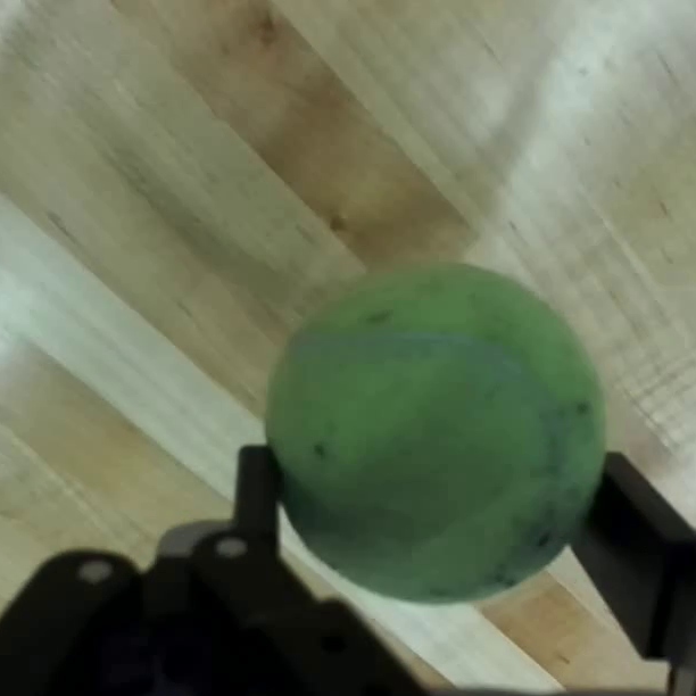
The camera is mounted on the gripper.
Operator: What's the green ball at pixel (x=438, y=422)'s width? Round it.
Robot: 6 centimeters
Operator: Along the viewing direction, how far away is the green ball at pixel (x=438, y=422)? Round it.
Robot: 14 centimeters
